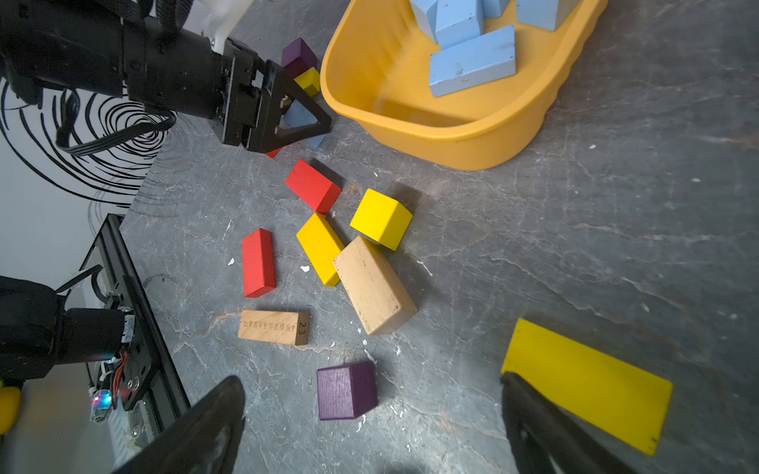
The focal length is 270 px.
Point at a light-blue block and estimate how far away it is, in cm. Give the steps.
Position in the image: (478, 61)
Endpoints: (467, 41), (480, 84)
Size in pixels = √((480 − 467)² + (84 − 41)²) = 45 px
Real size ≈ 3.2 cm
Distance from the camera = focal length × real size ÷ size in pixels = 270 × 3.2 ÷ 45 = 19.2 cm
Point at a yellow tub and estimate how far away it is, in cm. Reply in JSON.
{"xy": [467, 129], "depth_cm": 13.2}
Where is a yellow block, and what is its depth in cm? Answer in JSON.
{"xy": [612, 394], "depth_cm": 12.0}
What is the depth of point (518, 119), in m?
0.14
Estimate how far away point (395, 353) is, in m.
0.19
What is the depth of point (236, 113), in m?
0.20
